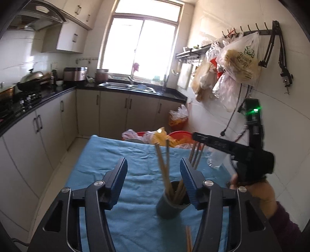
### How far does the chopsticks located at x=165, y=171 lie from the point of view of this shot?
0.252 meters, roughly.

### For the log: distance between the point at x=181, y=188 and the chopsticks located at x=165, y=171?
0.095 meters

### which one closer to camera, the point at x=177, y=152 or the point at x=181, y=188?
The point at x=181, y=188.

### Does the point at x=127, y=214 fall at a range of less than 0.4 meters from the camera? Answer yes or no.
yes

### The point at x=106, y=72 closer than the point at x=143, y=171? Answer yes or no.
no

### Say whether the point at x=111, y=31 sits closer to the lens than the point at x=74, y=169 does. Answer yes or no.
no

